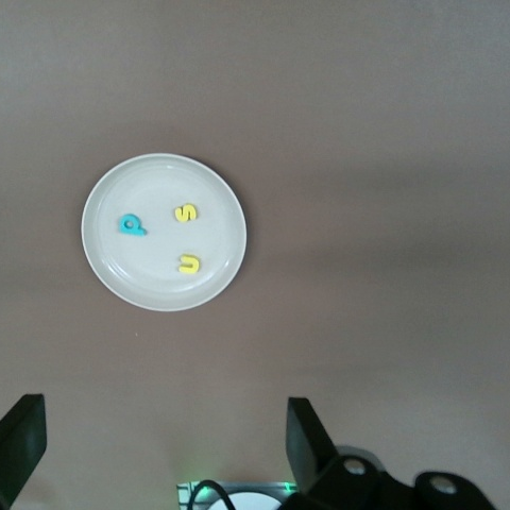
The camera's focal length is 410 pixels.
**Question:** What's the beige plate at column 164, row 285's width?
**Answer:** 20.0 cm

